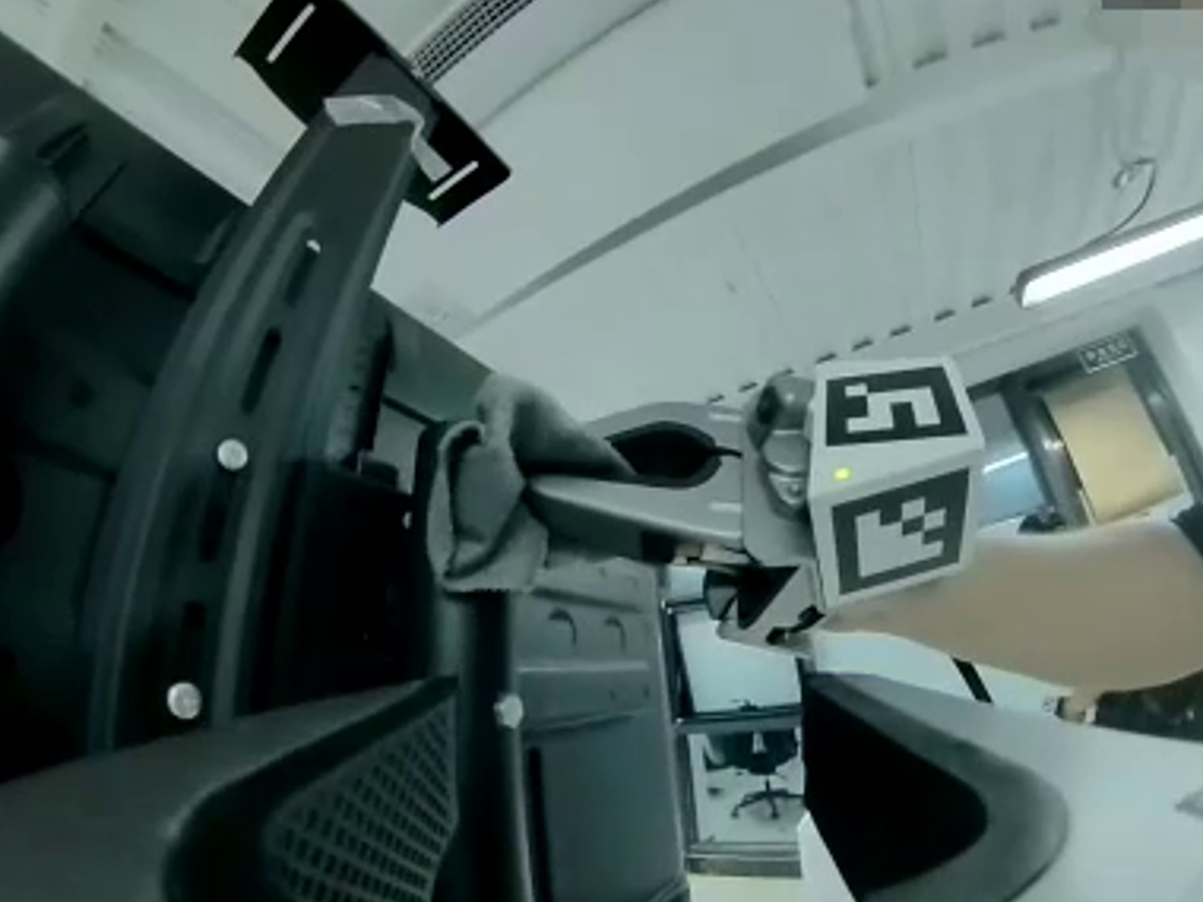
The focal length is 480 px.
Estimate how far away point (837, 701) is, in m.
0.073
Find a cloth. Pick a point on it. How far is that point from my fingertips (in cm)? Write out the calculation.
Where the fingertips would meet: pixel (665, 674), depth ≈ 11.0 cm
Cloth: pixel (485, 539), depth ≈ 19.7 cm
Forward = object depth - fingertip depth = 19.7 - 11.0 = 8.7 cm
Right of the fingertips ≈ -7.0 cm
Down from the fingertips ≈ -1.7 cm
Distance = √(forward² + right² + down²) = √(8.7² + (-7.0)² + (-1.7)²) = 11.3 cm
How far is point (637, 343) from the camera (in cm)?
249.2
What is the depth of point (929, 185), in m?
1.629
